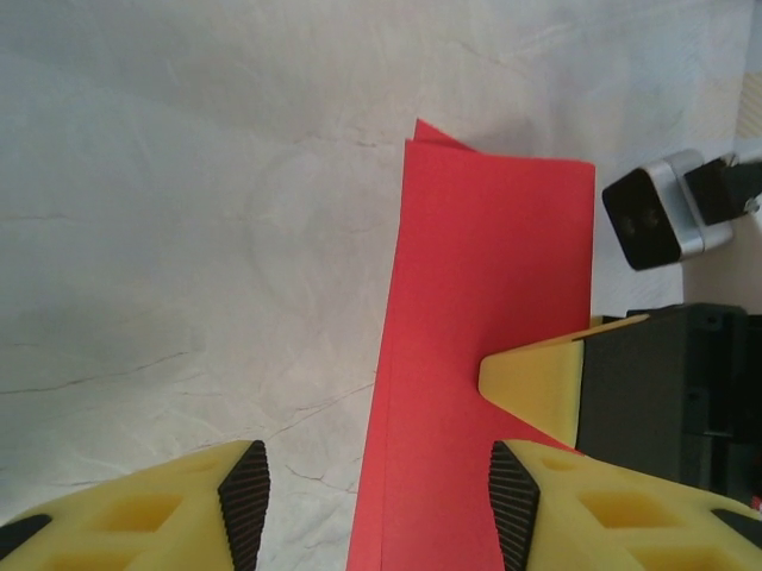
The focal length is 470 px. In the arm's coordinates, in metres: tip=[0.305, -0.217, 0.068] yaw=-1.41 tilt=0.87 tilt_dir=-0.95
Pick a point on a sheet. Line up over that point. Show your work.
Sheet: pixel (476, 274)
Spot straight below the gripper: (242, 403)
Gap right in the picture ≈ 0.094 m
Gap up in the picture ≈ 0.029 m
Picture right, in the arm's axes = (cos(yaw), sin(yaw)) = (cos(-1.41), sin(-1.41)) = (0.160, -0.987)
Picture up, in the arm's axes = (-sin(yaw), cos(yaw)) = (0.987, 0.160)
Move = gap right × picture right + gap up × picture up = 0.094 × (0.160, -0.987) + 0.029 × (0.987, 0.160) = (0.044, -0.088) m
Target = tip + move = (0.305, -0.217) + (0.044, -0.088) = (0.349, -0.305) m
Distance to move = √(0.044² + (-0.088)²) = 0.098 m
Already lined up (within 0.02 m)? 0.098 ≥ 0.02, so no
